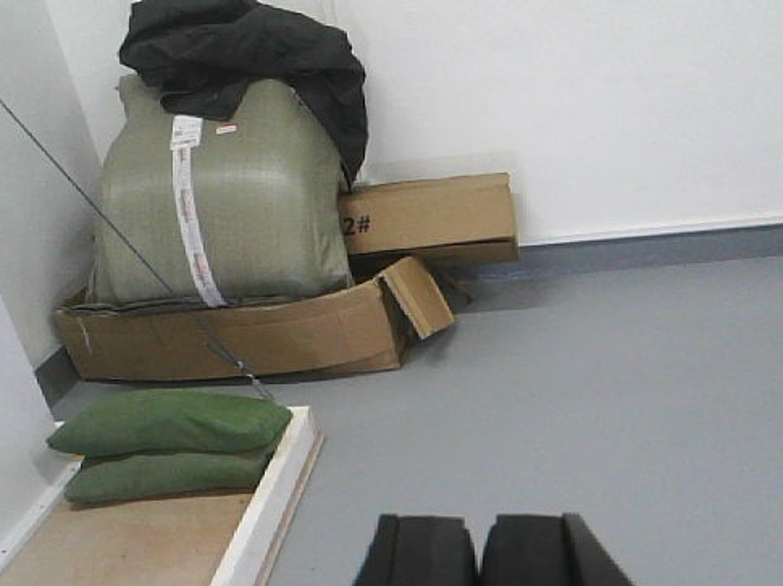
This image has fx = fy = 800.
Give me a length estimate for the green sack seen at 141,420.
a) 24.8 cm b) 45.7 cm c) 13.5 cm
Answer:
b) 45.7 cm
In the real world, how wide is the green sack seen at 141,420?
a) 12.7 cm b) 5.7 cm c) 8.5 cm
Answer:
a) 12.7 cm
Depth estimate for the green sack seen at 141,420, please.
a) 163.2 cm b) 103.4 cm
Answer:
a) 163.2 cm
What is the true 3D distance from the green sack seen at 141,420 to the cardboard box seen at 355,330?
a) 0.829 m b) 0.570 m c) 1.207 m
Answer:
b) 0.570 m
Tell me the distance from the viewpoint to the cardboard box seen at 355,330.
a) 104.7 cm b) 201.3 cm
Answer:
b) 201.3 cm
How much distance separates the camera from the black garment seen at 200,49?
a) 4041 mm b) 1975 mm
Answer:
b) 1975 mm
